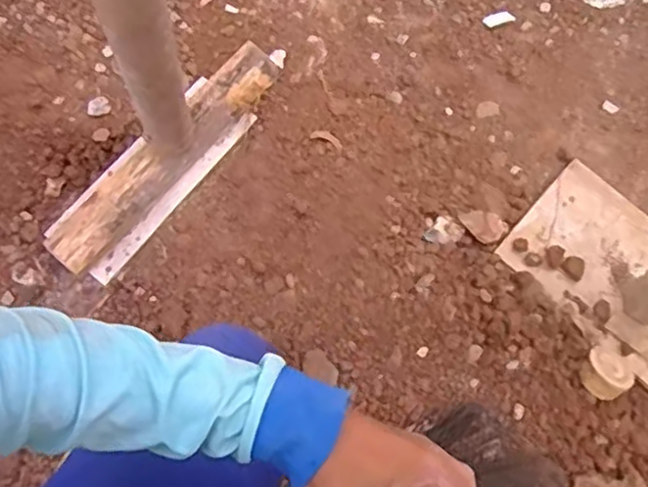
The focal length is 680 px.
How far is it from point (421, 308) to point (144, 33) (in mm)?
459

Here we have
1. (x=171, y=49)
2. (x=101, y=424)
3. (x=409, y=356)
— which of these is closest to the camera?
(x=101, y=424)

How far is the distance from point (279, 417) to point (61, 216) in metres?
0.569

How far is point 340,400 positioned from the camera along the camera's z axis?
0.404 m

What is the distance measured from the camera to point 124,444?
386 mm

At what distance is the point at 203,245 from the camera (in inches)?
32.84

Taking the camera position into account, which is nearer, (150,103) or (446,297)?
(150,103)

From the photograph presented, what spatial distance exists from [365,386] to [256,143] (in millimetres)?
338

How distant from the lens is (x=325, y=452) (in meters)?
0.376

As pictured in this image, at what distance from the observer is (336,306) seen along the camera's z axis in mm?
823

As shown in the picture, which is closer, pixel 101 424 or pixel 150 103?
pixel 101 424

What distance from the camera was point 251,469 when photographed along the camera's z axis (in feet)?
1.788

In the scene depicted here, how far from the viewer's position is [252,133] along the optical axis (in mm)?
884

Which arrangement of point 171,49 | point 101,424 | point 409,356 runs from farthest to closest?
point 409,356 > point 171,49 > point 101,424

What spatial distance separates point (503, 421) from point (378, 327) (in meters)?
0.177

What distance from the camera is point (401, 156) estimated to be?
34.95 inches

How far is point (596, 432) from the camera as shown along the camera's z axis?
0.819 m

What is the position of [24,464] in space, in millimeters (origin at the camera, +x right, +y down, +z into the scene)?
(-332, 245, 735)

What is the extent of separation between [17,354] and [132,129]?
0.557 metres

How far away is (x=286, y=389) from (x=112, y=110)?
0.590 m

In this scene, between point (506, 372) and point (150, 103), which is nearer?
point (150, 103)

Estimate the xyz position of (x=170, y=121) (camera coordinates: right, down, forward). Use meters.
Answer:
(-0.171, -0.136, 0.734)

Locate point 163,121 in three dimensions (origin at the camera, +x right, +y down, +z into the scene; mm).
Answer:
(-177, -134, 726)
